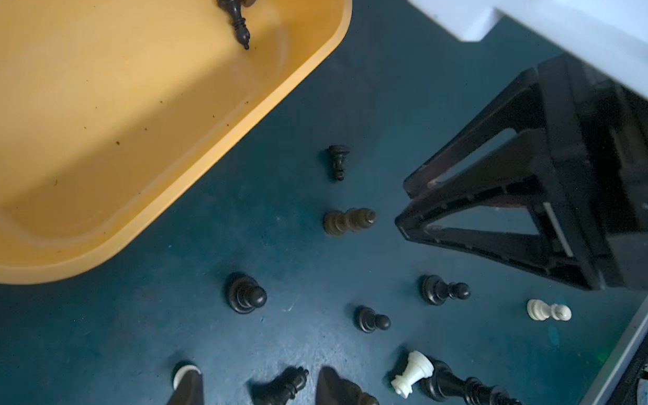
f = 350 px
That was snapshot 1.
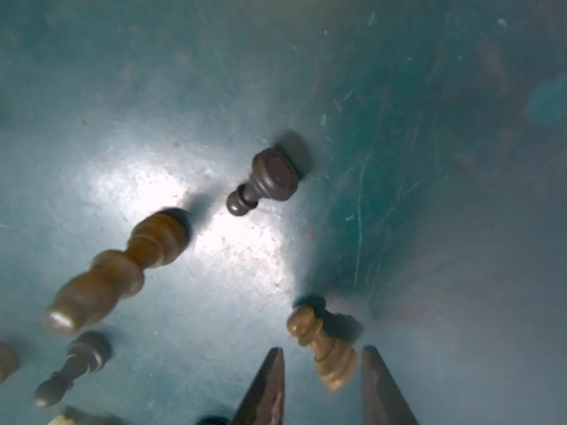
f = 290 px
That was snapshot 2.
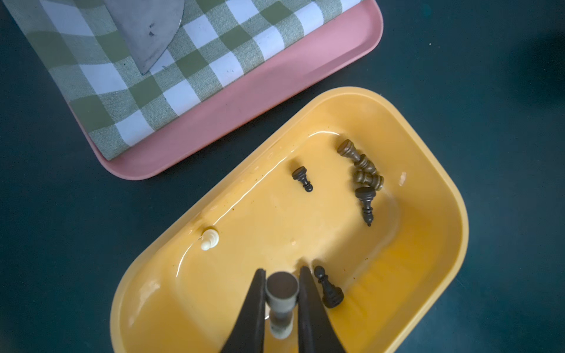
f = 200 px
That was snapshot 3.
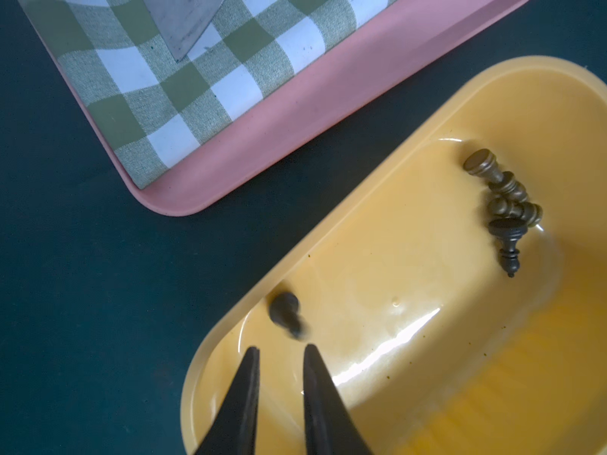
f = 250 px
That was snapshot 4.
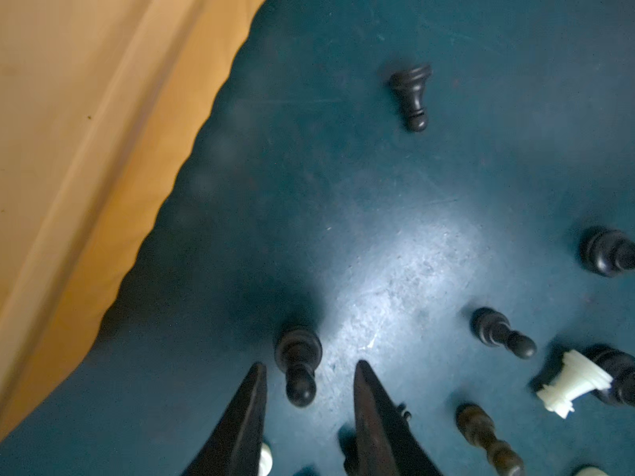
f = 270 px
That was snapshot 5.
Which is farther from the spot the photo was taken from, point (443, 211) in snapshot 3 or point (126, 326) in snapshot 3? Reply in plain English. It's point (443, 211) in snapshot 3.
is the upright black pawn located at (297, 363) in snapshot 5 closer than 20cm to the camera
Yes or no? yes
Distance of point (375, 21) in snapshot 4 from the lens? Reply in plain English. That's 16.4cm.
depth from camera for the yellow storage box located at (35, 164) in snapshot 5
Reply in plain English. Roughly 9.8cm.
